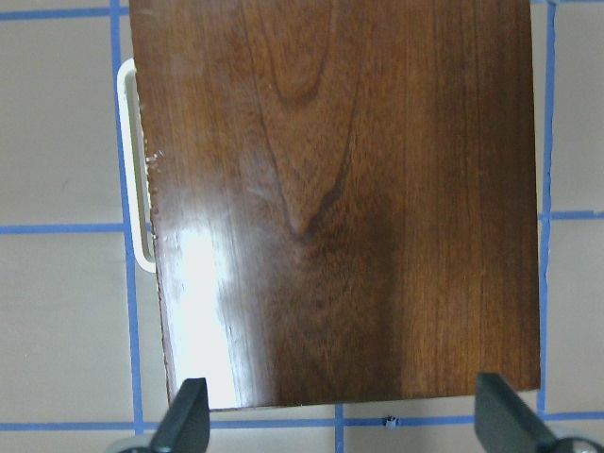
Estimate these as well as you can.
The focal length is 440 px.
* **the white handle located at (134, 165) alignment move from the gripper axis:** Left by 5.8 in / up by 3.4 in
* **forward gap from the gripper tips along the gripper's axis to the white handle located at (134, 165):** 7.7 in
